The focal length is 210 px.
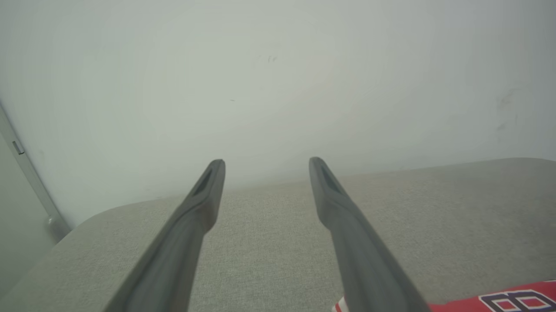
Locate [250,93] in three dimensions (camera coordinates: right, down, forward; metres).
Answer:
(-0.068, -0.138, 0.533)

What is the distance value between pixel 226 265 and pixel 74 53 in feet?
1.88

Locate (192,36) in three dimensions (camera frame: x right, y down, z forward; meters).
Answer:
(-0.192, -0.253, 0.474)

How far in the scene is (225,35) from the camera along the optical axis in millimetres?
480

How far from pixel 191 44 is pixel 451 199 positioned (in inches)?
23.56

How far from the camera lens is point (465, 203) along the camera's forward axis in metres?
0.34

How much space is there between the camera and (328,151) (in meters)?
0.61

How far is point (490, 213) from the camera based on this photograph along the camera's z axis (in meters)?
0.31

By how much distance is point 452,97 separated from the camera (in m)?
0.60

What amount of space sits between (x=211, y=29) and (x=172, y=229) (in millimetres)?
514

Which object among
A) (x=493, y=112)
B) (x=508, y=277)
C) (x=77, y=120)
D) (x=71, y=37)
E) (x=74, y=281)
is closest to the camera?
(x=508, y=277)

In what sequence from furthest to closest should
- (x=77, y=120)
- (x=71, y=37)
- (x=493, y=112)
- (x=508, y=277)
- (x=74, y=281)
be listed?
(x=493, y=112) → (x=77, y=120) → (x=71, y=37) → (x=74, y=281) → (x=508, y=277)

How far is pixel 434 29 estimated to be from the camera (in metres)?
0.52

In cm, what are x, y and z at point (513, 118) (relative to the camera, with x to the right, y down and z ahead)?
(75.8, -9.7, 64.7)

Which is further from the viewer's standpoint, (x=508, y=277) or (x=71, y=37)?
(x=71, y=37)

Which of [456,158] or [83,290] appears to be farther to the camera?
[456,158]

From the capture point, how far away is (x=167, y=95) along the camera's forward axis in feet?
1.69

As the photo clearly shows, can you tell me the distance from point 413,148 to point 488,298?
51.8 centimetres

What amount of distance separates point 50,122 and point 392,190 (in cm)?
80.3

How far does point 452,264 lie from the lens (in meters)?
0.24

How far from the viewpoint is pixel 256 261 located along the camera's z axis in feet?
0.86

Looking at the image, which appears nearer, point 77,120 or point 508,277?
point 508,277

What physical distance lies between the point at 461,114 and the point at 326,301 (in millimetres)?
694
